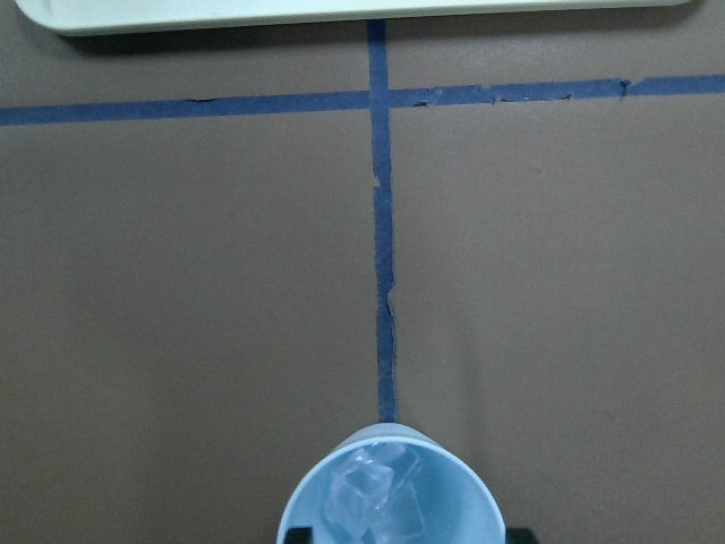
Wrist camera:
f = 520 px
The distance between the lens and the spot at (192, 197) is 10.8 inches.
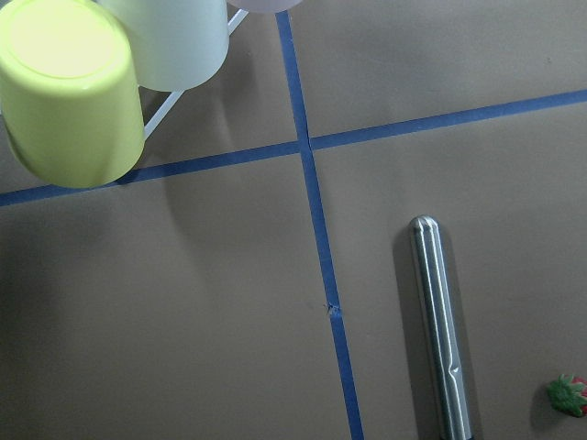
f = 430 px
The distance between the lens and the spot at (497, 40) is 13.3 inches.
